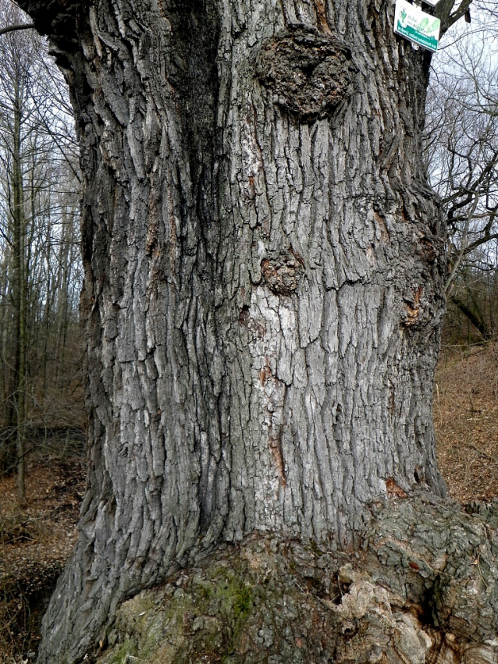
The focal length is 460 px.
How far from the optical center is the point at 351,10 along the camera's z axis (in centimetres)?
177

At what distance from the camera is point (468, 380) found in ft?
33.7

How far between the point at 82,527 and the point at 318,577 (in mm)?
984

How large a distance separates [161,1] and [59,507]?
7303 millimetres

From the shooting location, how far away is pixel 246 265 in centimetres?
172

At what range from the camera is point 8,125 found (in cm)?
800

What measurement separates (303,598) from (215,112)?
1.77 meters

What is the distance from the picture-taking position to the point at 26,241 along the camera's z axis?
9.08 m

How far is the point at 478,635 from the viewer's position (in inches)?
57.5

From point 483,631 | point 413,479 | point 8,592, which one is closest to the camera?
point 483,631

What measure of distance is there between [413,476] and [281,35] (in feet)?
5.74

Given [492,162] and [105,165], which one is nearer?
[105,165]

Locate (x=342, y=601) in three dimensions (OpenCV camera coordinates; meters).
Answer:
(0.31, 0.88, 1.50)

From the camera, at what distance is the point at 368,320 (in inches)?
69.5

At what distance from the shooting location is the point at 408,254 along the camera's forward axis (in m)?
1.81

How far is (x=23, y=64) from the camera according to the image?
7758mm

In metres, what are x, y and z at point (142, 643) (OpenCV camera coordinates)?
(-0.34, 1.00, 1.47)

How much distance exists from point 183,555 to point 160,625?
0.86ft

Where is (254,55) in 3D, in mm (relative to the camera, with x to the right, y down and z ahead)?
(22, -1026, 1695)

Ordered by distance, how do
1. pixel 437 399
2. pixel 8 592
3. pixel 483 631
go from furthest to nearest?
1. pixel 437 399
2. pixel 8 592
3. pixel 483 631

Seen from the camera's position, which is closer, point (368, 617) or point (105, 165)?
point (368, 617)

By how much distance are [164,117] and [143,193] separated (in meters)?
0.31
